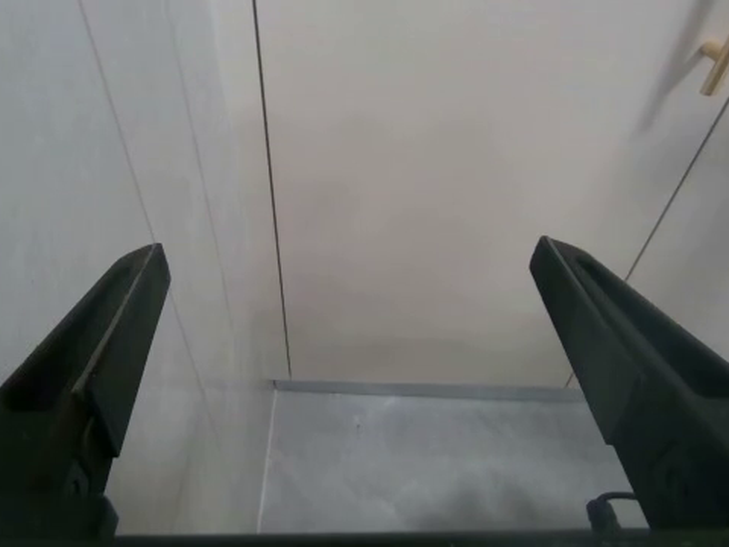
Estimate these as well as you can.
Where along the depth axis is the spot at pixel x=52, y=216, counting from the camera?
16.8 centimetres.
How far off is the spot at pixel x=183, y=284 from whoever took this picture?
31.2 centimetres.
What distance separates the spot at pixel x=70, y=142 from the camera?
17.6 centimetres.
Which is closest to the camera between the spot at pixel x=175, y=471 and the spot at pixel x=517, y=102?
The spot at pixel x=175, y=471.
The spot at pixel x=280, y=272 and the spot at pixel x=339, y=224: distance?
9.8 centimetres.
Depth to the spot at pixel x=280, y=272, please.
55.9 centimetres.
What's the range from the camera to the spot at pixel x=339, y=224?
51.3 centimetres.
If you measured straight from the spot at pixel x=175, y=471 to the spot at pixel x=52, y=216 with a ruler, what would you get?
20.9 centimetres.
